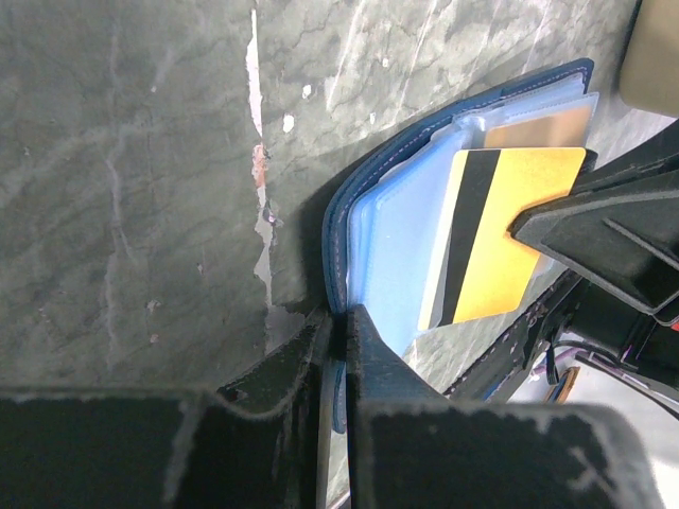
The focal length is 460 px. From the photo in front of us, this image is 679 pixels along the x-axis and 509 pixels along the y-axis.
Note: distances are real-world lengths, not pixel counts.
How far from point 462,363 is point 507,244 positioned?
0.423 feet

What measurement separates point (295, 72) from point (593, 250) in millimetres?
148

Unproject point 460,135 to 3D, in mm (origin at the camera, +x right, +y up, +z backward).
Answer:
(41, 40, -151)

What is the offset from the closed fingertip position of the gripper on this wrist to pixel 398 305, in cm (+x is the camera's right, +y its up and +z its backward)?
(2.0, 0.0, -1.6)

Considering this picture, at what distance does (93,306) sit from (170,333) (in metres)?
0.021

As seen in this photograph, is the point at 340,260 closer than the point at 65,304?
No

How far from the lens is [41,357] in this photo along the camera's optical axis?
9.0cm

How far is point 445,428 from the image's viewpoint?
32 mm

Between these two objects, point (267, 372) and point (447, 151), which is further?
point (447, 151)

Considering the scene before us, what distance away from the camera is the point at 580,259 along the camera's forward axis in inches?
7.48

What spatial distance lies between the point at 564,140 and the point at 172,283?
0.157 m

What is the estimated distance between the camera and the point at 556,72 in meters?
0.182

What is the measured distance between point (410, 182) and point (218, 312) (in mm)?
66

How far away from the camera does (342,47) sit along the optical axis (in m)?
0.113

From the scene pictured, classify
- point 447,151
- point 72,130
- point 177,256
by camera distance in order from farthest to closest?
1. point 447,151
2. point 177,256
3. point 72,130

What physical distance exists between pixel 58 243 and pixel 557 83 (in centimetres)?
18.0

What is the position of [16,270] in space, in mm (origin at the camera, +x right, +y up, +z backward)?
(-55, -3, -81)

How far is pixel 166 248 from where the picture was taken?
0.100 m

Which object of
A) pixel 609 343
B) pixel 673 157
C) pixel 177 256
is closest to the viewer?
pixel 177 256

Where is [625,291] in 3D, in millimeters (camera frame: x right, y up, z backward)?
(125, -16, -193)

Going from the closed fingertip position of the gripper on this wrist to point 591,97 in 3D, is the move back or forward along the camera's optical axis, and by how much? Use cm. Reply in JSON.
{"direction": "forward", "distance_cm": 2.9}

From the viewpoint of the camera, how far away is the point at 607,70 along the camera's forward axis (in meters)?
0.267

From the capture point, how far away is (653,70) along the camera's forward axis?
26.0 centimetres

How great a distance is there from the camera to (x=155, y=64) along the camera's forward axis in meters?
0.083

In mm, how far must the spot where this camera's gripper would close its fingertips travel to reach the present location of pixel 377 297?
12

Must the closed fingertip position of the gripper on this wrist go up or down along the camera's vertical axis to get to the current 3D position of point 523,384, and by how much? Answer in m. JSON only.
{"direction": "down", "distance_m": 0.120}
